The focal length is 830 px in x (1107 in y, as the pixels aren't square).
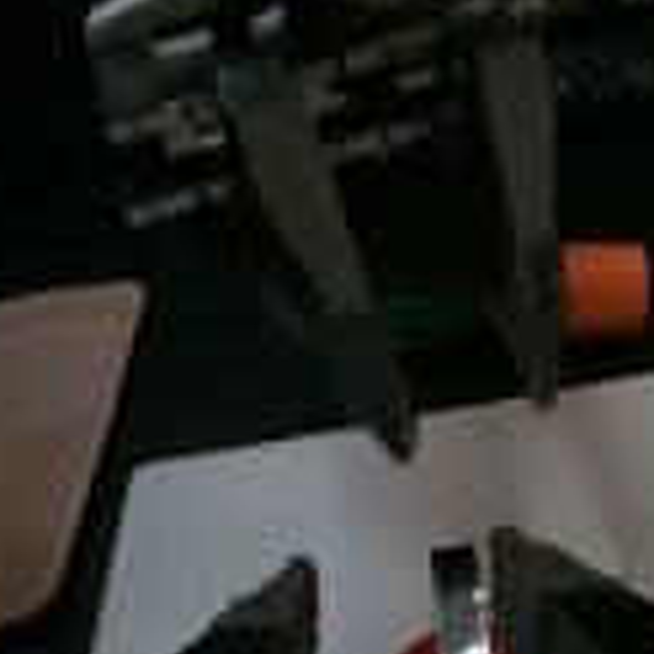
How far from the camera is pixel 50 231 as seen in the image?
1.854 ft

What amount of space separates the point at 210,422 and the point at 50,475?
7.5cm

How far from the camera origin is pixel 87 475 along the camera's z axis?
38.1 cm

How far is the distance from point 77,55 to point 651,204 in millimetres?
442

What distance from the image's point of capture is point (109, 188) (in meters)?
0.57

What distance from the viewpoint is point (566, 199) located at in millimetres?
507

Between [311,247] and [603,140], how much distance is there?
0.40 m

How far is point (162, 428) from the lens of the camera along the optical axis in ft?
1.34

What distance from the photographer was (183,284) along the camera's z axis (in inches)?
19.72

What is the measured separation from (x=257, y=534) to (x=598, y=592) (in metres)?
0.24

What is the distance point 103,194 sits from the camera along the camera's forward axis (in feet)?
1.88

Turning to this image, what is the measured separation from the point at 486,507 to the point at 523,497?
0.02 meters

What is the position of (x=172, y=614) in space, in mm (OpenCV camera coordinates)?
(-59, 83, 320)

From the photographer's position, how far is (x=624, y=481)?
1.071 feet

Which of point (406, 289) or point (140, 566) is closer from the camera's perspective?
point (140, 566)

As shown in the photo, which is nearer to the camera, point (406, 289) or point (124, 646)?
point (124, 646)

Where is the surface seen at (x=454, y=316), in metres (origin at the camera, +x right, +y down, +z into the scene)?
(0.064, -0.004, 0.414)

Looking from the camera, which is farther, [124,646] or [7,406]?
[7,406]

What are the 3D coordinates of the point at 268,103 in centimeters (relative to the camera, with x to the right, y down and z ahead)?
(-1.5, -4.3, 22.1)

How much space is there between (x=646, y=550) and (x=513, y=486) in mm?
58

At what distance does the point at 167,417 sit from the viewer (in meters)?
0.41
